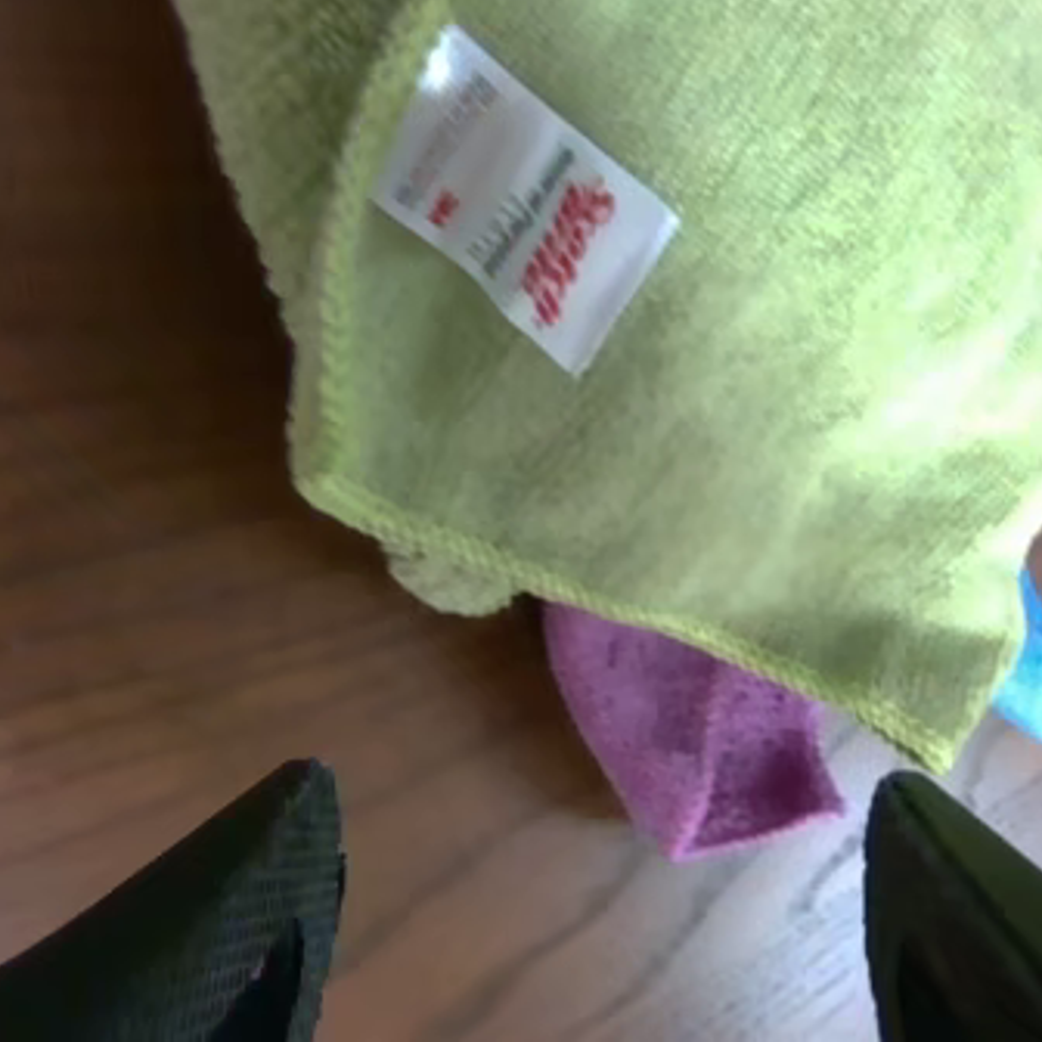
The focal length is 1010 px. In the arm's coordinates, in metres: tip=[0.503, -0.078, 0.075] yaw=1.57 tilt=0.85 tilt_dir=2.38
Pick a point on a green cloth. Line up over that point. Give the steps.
Green cloth: pixel (888, 94)
Spot straight below the gripper: (275, 757)
Gap right in the image ~ 0.039 m
Gap up in the image ~ 0.086 m
Image right, in the arm's axes = (cos(yaw), sin(yaw)) = (cos(1.57), sin(1.57)) = (0.001, 1.000)
Image up, in the arm's axes = (-sin(yaw), cos(yaw)) = (-1.000, 0.001)
Move = gap right * image right + gap up * image up = 0.039 * (0.001, 1.000) + 0.086 * (-1.000, 0.001) = (-0.086, 0.039) m
New position = tip + move = (0.503, -0.078) + (-0.086, 0.039) = (0.417, -0.039) m
Length of the move = sqrt((-0.086)**2 + 0.039**2) = 0.094 m
Lined up before the move (within 0.02 m)? 0.094 >= 0.02, so no
